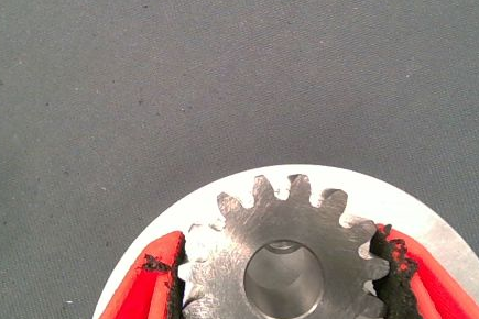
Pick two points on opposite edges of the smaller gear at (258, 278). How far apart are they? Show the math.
Real span ≈ 3.5 cm
Edges: (182, 270), (367, 290)
Span in the image = √((367 − 182)² + (290 − 270)²) = 186 px
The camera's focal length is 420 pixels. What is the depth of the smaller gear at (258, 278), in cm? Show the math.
Depth = focal length × real span / span in the image = 420 × 3.5 / 186 = 7.9 cm
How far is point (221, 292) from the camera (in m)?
0.079
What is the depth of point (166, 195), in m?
0.142
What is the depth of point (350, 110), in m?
0.143
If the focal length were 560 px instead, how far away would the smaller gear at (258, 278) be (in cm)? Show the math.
Depth = focal length × real span / span in the image = 560 × 3.5 / 186 = 10.5 cm
